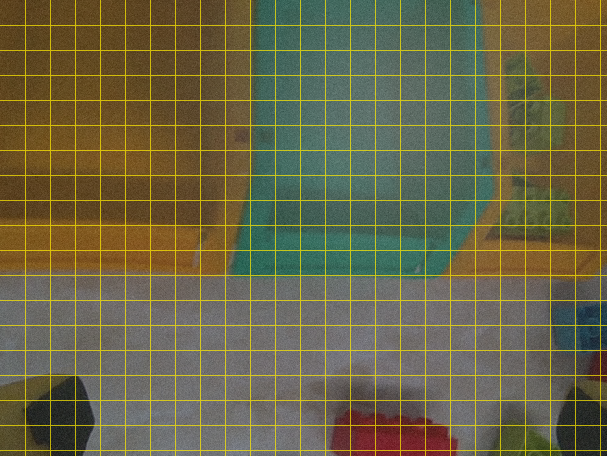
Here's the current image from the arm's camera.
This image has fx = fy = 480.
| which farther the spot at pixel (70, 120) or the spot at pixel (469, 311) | The spot at pixel (469, 311). |
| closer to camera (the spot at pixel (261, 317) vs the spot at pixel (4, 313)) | The spot at pixel (4, 313). |
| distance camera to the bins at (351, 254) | 0.253 m. |
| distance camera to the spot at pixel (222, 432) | 0.258 m. |
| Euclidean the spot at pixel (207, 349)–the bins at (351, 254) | 0.093 m. |
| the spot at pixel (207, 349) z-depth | 0.261 m. |
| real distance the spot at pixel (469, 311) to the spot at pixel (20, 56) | 0.303 m. |
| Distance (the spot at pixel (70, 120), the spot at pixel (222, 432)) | 0.184 m. |
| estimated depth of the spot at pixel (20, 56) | 0.249 m. |
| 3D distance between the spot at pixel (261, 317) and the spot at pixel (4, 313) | 0.127 m. |
